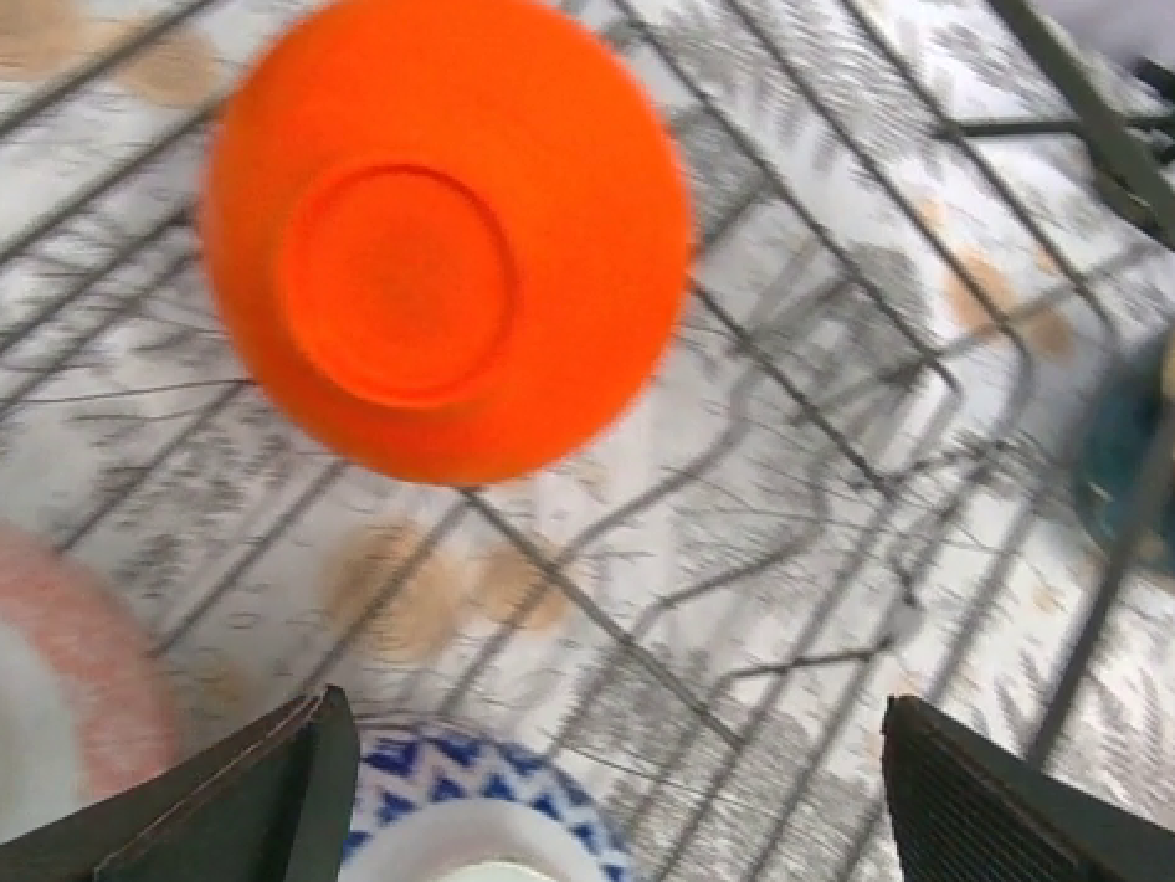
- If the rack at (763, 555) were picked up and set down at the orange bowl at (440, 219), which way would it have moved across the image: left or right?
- Left.
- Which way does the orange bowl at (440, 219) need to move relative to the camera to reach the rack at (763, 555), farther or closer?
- Farther.
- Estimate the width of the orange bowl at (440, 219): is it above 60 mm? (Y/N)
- Y.
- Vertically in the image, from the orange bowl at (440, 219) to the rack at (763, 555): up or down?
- Down.
